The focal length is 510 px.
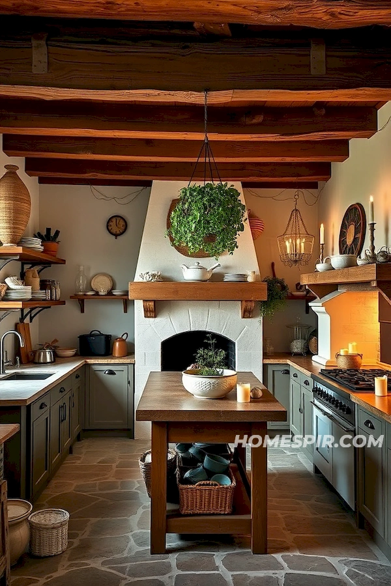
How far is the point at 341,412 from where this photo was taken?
361 cm

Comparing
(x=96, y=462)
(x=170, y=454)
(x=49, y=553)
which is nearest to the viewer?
(x=49, y=553)

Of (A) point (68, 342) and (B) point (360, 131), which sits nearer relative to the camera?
(B) point (360, 131)

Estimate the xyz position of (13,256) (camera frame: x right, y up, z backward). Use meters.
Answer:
(-1.55, 0.31, -4.36)

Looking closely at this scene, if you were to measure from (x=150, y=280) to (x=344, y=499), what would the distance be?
2.80m

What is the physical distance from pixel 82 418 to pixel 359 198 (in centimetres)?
359

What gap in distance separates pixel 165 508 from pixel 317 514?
1.24m

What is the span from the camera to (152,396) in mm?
3332

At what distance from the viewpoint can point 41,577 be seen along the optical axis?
9.09 feet

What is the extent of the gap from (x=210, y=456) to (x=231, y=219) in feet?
5.37

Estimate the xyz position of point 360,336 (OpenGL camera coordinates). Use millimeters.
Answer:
(1517, -398, -4719)

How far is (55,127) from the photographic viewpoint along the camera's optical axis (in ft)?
13.3

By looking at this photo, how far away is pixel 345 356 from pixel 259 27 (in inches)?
104

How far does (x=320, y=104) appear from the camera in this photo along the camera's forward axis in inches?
161

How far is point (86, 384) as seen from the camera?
5.48 m

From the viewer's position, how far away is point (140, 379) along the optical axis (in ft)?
18.2

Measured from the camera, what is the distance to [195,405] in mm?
3031

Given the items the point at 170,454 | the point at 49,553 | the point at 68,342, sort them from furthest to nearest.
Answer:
1. the point at 68,342
2. the point at 170,454
3. the point at 49,553

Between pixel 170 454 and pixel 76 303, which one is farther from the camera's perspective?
pixel 76 303

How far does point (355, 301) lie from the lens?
4734mm

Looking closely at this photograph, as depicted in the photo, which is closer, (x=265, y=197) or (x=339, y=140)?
(x=339, y=140)

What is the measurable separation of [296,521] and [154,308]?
2.70 meters

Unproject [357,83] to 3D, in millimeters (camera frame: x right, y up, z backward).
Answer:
(957, 1238, -3037)
